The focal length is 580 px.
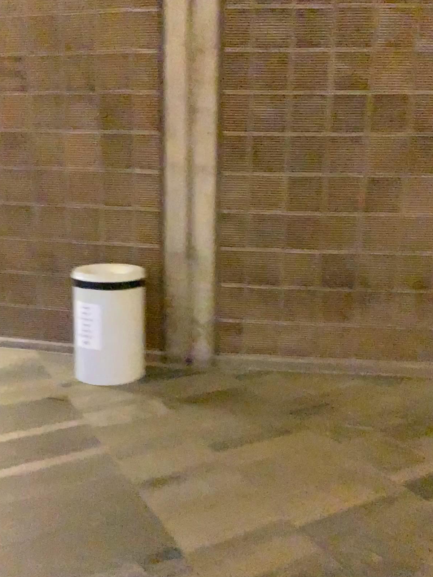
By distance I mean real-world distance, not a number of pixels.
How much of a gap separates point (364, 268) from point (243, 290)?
837 millimetres

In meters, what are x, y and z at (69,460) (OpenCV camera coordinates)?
(-0.68, 0.80, 2.71)

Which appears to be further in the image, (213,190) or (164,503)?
(213,190)

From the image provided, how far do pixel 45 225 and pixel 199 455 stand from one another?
2147mm

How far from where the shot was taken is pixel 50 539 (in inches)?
84.7

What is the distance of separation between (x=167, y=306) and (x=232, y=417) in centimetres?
110

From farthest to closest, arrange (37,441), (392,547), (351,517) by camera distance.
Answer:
(37,441), (351,517), (392,547)

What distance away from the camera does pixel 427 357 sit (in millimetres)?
3954

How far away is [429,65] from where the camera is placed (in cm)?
357

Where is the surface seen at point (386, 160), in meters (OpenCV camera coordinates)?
(1.10, -0.83, 3.72)

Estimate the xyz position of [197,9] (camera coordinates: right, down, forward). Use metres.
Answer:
(-0.12, -1.76, 3.61)

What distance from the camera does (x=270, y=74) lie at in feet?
12.0

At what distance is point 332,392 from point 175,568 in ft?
6.01

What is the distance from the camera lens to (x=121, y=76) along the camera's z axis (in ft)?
12.4

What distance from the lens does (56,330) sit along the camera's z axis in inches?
169

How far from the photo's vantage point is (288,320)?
3.99 m

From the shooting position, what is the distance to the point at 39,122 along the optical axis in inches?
156

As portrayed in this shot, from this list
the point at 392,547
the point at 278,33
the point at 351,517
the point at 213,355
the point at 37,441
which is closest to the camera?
the point at 392,547

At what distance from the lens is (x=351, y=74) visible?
3621 mm

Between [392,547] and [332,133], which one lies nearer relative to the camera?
[392,547]

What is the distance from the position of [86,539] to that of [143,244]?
86.9 inches

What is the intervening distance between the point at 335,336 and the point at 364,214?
858mm

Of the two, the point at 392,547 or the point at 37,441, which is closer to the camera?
the point at 392,547
